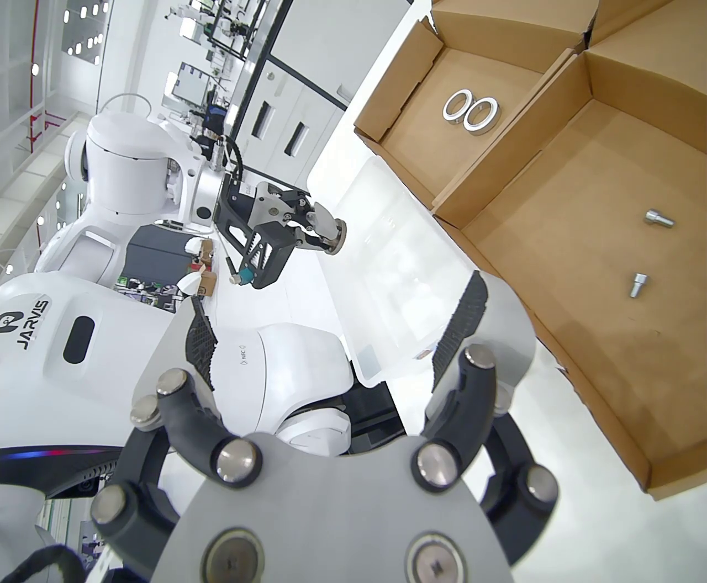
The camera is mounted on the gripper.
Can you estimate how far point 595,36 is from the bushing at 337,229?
34.4 cm
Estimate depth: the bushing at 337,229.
37.1 cm
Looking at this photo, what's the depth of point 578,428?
23.1 cm
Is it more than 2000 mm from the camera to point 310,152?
No
